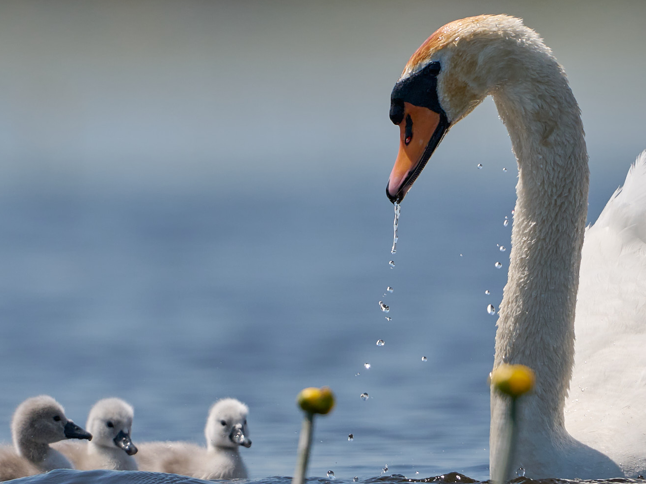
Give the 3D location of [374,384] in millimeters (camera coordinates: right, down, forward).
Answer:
(299, 828, 25555)

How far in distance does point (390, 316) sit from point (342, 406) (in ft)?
22.4

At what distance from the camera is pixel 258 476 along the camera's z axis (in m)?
20.3

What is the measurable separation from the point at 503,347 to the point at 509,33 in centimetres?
135

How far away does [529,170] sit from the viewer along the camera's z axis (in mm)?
19021

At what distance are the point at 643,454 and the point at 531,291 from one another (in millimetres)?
1580

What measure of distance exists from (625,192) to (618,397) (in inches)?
150

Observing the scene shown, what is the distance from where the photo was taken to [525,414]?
690 inches

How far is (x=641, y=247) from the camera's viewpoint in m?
21.6

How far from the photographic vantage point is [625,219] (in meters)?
21.8

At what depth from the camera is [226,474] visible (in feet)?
64.8

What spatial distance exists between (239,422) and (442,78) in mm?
2255

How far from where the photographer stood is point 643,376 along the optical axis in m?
18.2

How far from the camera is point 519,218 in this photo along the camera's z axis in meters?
19.1

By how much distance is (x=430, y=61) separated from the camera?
18721 mm

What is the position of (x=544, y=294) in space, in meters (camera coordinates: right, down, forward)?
(0.94, 0.22, 18.66)

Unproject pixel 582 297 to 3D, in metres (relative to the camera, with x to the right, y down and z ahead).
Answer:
(1.25, 0.27, 21.15)

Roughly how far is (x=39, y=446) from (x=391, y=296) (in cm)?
1338
